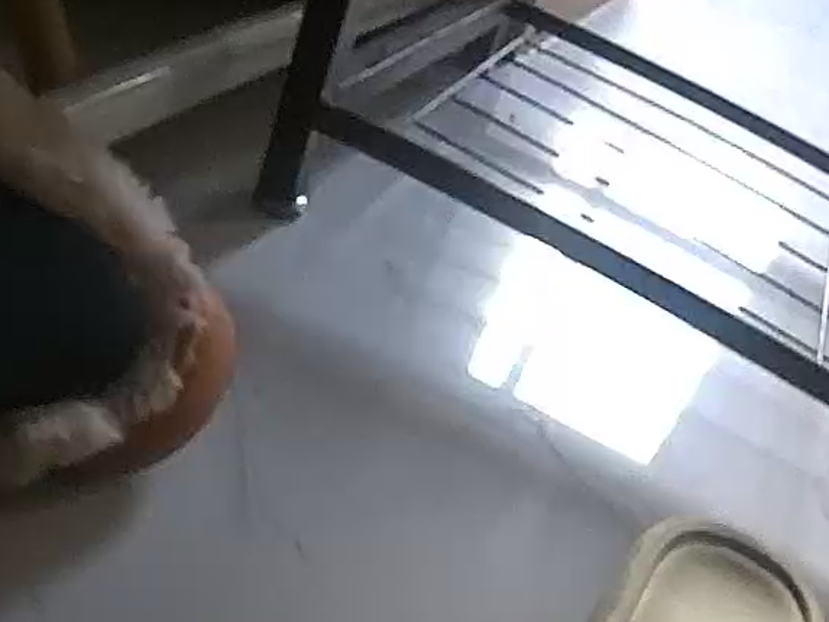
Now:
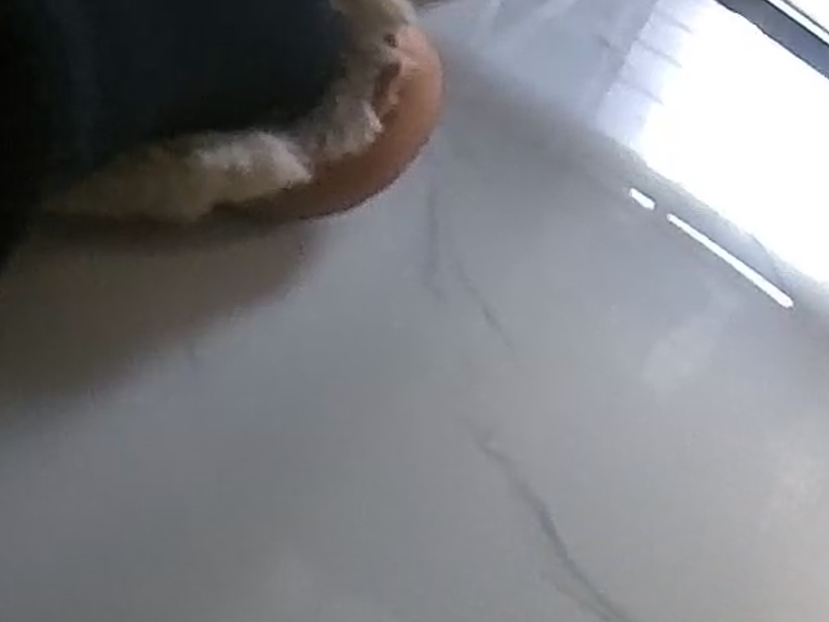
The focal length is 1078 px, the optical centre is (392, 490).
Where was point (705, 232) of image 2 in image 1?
[496, 435]
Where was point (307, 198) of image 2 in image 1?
[124, 456]
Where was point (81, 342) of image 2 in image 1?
out of view
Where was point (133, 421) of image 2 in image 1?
out of view
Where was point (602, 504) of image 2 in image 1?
out of view
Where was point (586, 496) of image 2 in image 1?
out of view
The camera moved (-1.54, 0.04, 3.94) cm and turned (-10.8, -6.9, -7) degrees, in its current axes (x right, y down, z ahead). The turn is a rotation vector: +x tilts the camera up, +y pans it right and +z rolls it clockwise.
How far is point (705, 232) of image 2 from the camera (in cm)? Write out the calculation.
Same point in image 1: (496, 435)
Lens distortion: too large to triangulate
Estimated depth ≈ 38.2 cm
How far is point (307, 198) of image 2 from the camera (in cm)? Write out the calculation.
Same point in image 1: (124, 456)
Lens distortion: too large to triangulate
Estimated depth ≈ 30.4 cm
